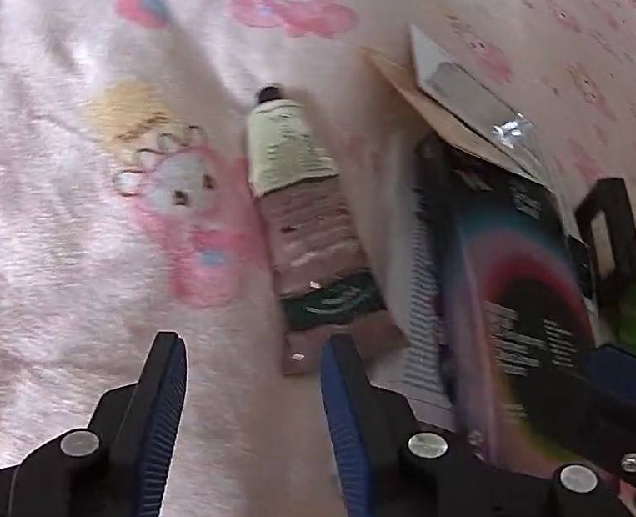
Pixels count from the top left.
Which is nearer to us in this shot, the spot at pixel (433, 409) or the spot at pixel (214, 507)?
The spot at pixel (214, 507).

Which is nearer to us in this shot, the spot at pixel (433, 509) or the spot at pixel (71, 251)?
The spot at pixel (433, 509).

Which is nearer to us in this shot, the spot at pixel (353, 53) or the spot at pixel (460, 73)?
The spot at pixel (353, 53).

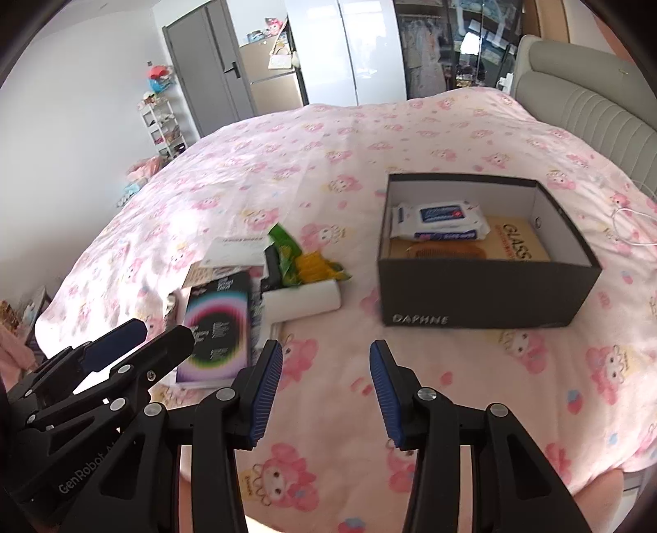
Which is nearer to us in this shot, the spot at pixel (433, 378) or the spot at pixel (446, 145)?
The spot at pixel (433, 378).

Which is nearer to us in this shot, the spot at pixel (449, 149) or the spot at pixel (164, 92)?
The spot at pixel (449, 149).

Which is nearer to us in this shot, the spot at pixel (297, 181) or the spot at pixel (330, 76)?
The spot at pixel (297, 181).

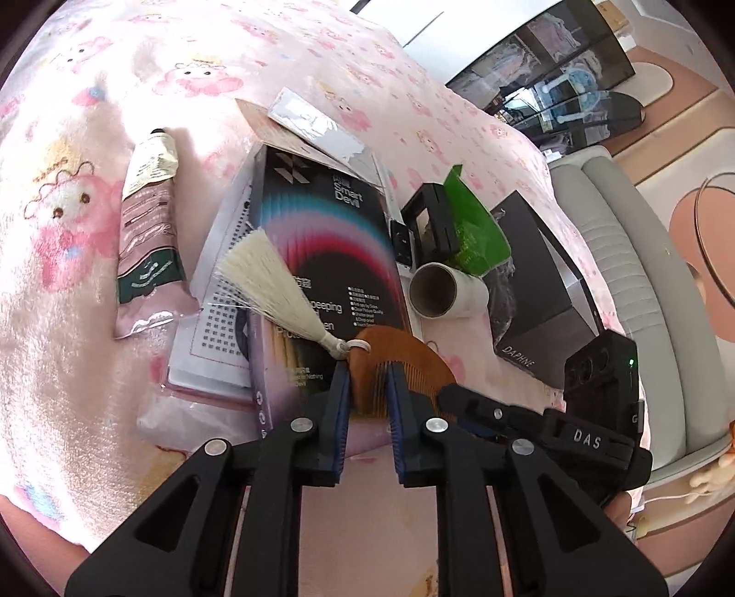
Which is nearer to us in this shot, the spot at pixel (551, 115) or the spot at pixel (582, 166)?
The spot at pixel (582, 166).

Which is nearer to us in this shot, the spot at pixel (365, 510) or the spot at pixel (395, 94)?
The spot at pixel (365, 510).

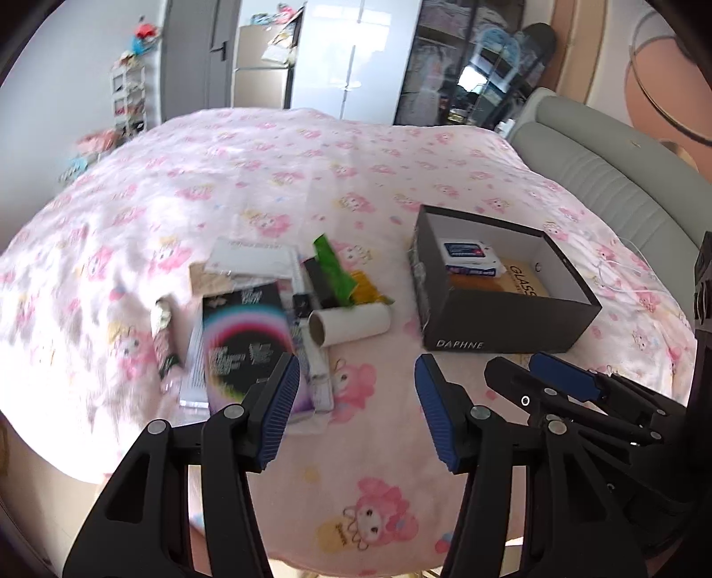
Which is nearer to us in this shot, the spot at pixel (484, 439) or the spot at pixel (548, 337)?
The spot at pixel (484, 439).

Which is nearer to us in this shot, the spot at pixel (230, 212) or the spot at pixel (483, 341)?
The spot at pixel (483, 341).

